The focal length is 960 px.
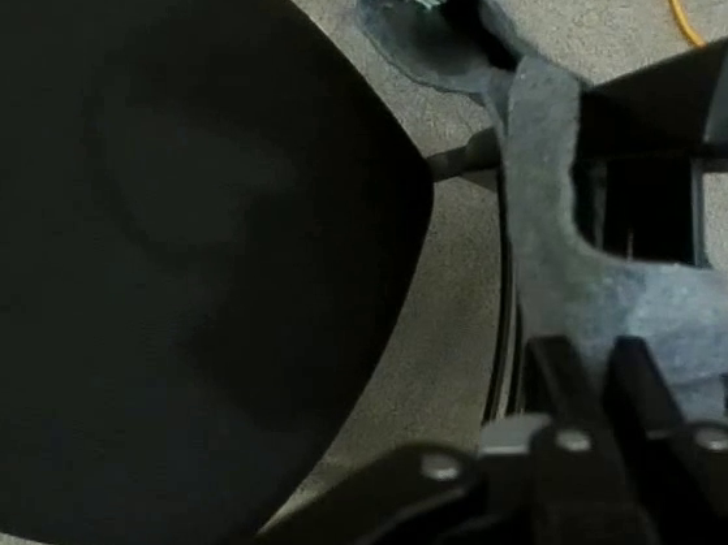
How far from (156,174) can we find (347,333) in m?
0.174

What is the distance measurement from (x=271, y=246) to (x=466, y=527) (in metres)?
0.572

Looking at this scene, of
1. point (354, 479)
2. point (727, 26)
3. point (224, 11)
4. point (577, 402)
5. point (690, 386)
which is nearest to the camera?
point (354, 479)

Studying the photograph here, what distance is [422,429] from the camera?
1244 millimetres

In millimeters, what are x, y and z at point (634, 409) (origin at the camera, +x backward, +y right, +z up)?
(-144, 42, -21)

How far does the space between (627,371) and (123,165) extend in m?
0.570

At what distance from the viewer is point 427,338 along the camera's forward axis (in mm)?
1236

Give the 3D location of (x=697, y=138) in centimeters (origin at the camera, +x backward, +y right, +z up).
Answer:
(-21.0, 7.4, 3.0)

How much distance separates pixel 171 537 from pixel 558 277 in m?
0.588

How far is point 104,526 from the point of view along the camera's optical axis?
2.281 feet

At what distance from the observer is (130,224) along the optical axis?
2.225ft

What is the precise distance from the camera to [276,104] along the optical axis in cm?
67.6

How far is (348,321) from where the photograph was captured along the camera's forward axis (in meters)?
0.698

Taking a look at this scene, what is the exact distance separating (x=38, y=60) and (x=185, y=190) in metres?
0.135

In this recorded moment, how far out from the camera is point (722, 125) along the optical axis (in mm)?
206

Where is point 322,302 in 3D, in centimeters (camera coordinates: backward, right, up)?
(-69.1, -2.9, -2.2)

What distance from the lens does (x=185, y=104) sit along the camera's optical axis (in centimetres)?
67.4

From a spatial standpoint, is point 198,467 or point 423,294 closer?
point 198,467

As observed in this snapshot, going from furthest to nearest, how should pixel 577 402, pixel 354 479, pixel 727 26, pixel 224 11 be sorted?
pixel 727 26
pixel 224 11
pixel 577 402
pixel 354 479

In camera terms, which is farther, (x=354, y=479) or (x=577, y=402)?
(x=577, y=402)

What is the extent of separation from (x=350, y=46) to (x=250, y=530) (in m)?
0.715

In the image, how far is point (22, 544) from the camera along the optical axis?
133.5cm

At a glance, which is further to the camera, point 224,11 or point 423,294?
point 423,294
